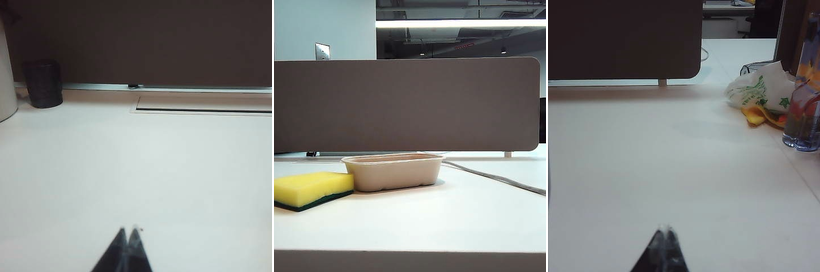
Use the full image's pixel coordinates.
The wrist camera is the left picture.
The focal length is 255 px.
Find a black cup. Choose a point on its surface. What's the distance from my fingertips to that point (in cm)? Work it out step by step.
Where the fingertips would meet: at (129, 236), depth ≈ 11.4 cm
Black cup: at (45, 83), depth ≈ 56.9 cm
Forward = object depth - fingertip depth = 56.9 - 11.4 = 45.5 cm
Right of the fingertips ≈ -22.9 cm
Down from the fingertips ≈ -16.2 cm
Straight-line distance = √(forward² + right² + down²) = √(45.5² + (-22.9)² + (-16.2)²) = 53.5 cm
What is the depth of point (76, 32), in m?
0.621
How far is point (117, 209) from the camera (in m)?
0.316
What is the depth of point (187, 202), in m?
0.328
